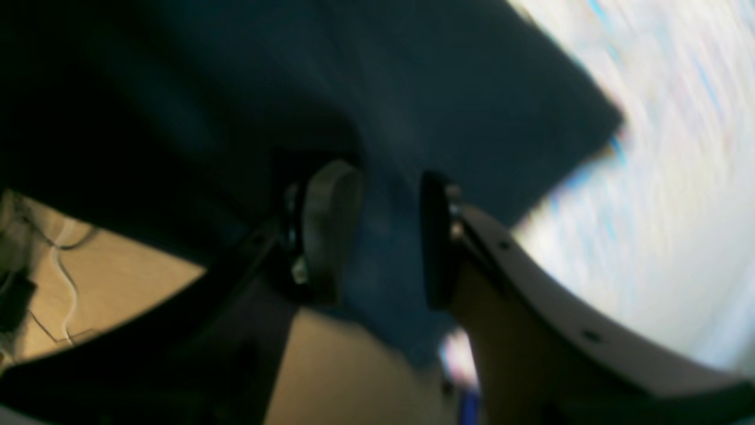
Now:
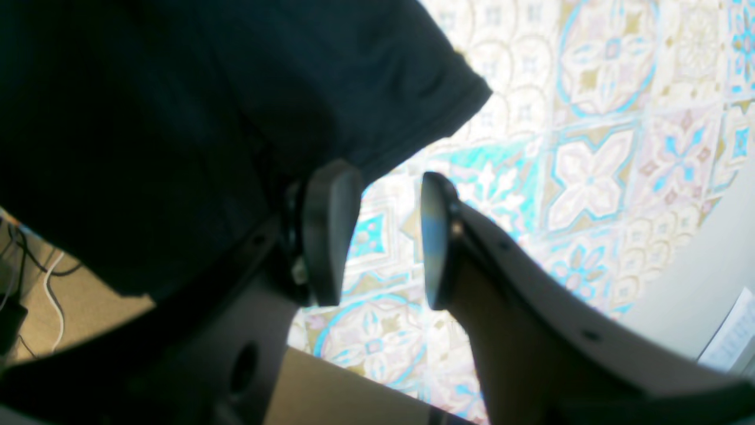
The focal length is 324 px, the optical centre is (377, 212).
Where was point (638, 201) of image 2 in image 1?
[668, 164]
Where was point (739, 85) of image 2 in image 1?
out of view
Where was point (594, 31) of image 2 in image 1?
out of view
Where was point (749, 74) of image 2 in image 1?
out of view
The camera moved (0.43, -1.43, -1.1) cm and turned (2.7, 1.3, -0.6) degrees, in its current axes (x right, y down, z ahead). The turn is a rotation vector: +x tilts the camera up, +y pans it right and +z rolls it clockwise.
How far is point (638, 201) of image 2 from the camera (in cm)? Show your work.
In image 1: (668, 164)
Lens distortion: small
With the camera's turn undone = (668, 164) rotated by (-2.7, -1.3, 0.6) degrees = (654, 183)
Parallax in y = 183 - 201 = -18 px
Pixels from centre = 183 - 212 = -29 px
Depth = (focal length * move down - pixels from centre * move ahead) / parallax = (324 * (-1.43) - (-29) * (-1.1)) / (-18) = (-463.32 - 31.9) / (-18) = -495.22 / (-18) = 27.5 cm
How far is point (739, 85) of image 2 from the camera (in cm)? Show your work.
In image 1: out of view, so can't triangulate
Depth by eye ≈ 26.2 cm
